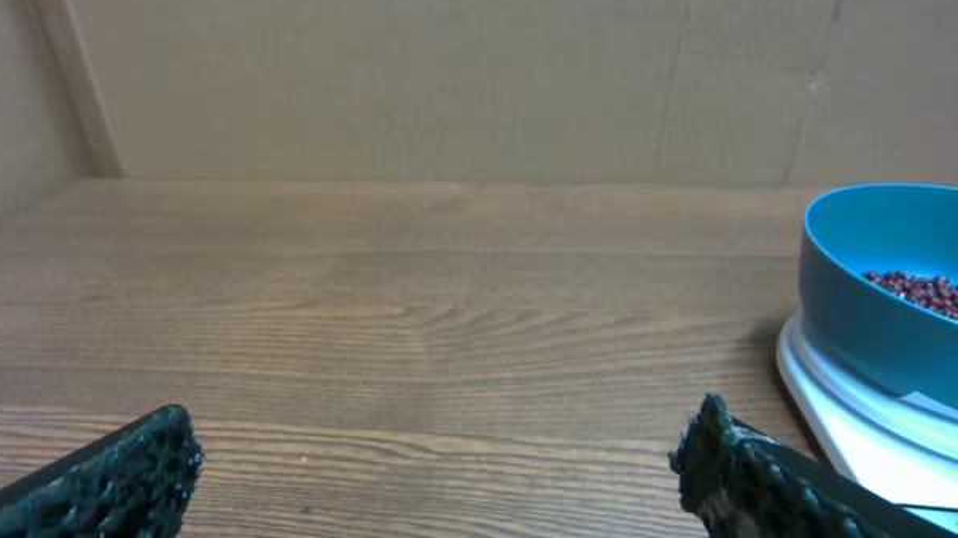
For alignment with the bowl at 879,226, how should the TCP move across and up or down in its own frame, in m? Right by 0.281 metres and down by 0.060 metres
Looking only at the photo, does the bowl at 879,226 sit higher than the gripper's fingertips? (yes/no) Yes
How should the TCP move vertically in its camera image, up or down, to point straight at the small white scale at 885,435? Down
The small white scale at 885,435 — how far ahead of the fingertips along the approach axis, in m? About 0.121 metres
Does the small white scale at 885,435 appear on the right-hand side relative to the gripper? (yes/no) Yes
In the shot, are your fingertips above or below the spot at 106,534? Above
